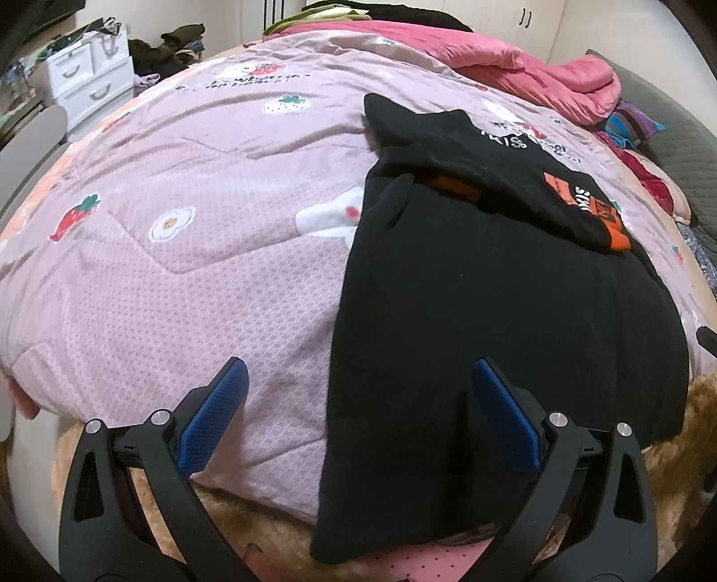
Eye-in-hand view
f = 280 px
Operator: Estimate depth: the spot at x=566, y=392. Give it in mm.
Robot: 119
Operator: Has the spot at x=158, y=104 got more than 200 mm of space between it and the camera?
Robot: Yes
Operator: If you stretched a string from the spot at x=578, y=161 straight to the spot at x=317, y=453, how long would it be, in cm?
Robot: 64.5
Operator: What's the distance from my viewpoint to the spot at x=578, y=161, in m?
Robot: 0.391
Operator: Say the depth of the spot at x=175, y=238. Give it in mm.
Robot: 151
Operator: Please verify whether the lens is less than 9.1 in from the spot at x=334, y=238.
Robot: Yes
